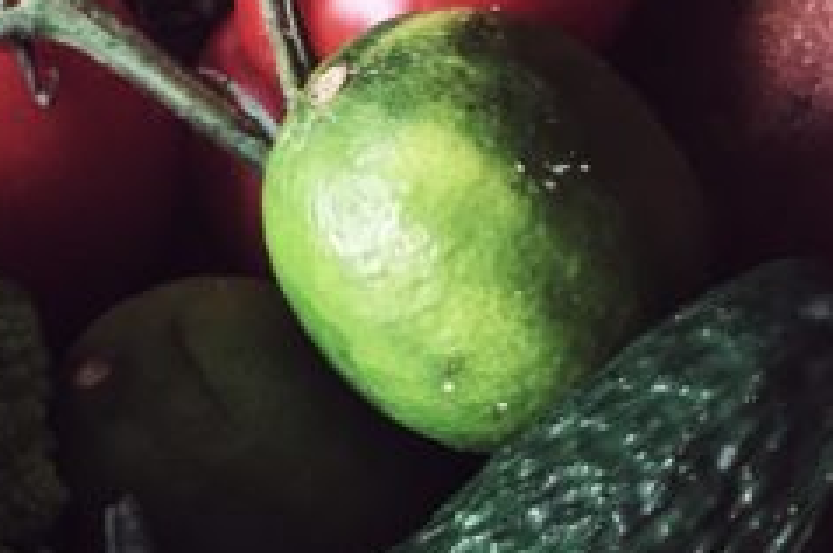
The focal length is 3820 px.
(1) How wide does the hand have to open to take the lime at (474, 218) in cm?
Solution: 5.0 cm.
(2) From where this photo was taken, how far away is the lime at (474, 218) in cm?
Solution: 45.2 cm.
